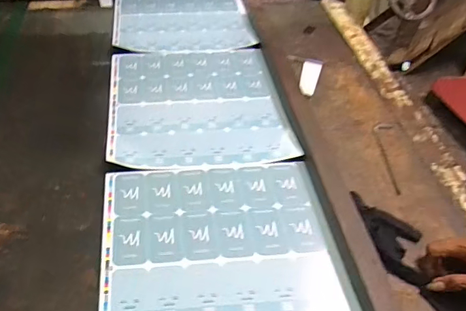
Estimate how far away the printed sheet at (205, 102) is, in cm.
89.0
